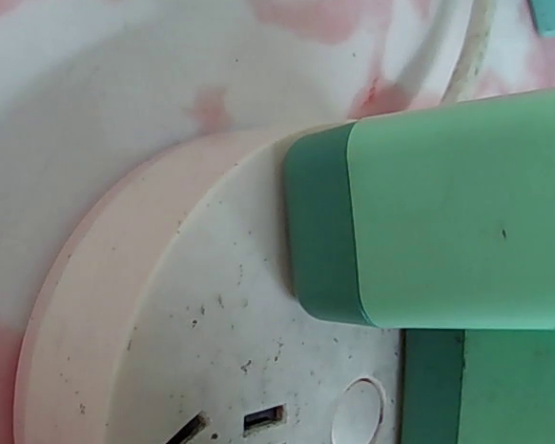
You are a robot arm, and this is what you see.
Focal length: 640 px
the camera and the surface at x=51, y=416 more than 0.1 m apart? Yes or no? No.
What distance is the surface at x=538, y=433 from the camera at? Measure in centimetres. Roughly 8.8 cm.
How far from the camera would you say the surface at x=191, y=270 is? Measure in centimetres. Roughly 8.1 cm.
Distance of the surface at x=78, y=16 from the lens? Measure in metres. Roughly 0.100 m.
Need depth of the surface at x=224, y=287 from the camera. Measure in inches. Roughly 3.3 in.
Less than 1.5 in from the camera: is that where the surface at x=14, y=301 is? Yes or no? No.
